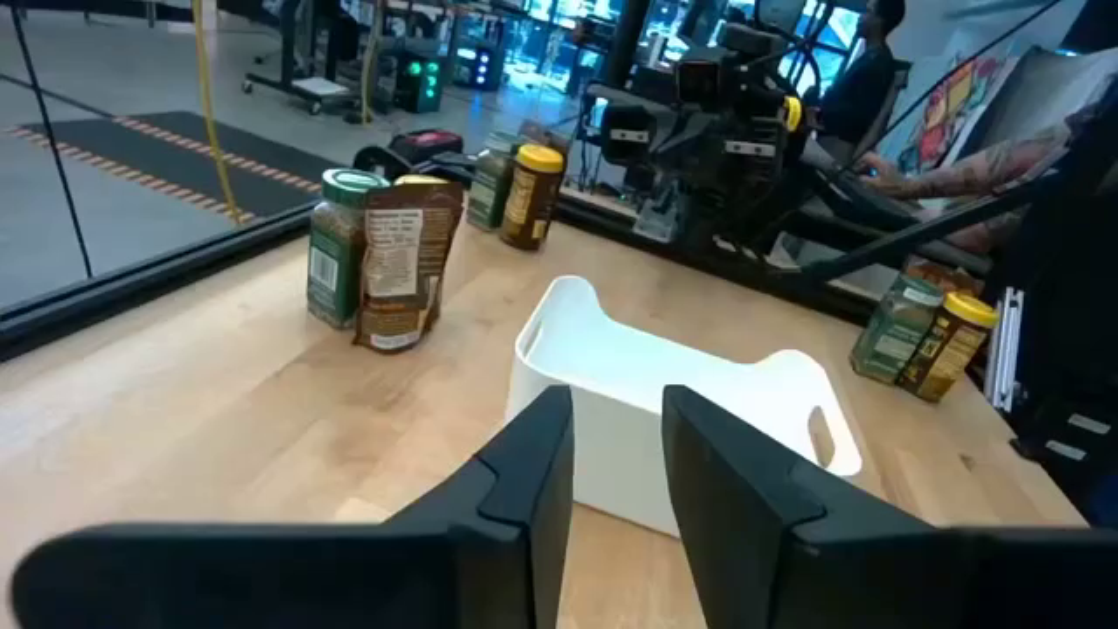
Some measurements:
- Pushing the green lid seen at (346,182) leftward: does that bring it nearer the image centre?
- no
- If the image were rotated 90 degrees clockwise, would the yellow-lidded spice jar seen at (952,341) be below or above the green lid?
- below
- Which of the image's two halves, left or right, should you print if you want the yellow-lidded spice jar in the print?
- right
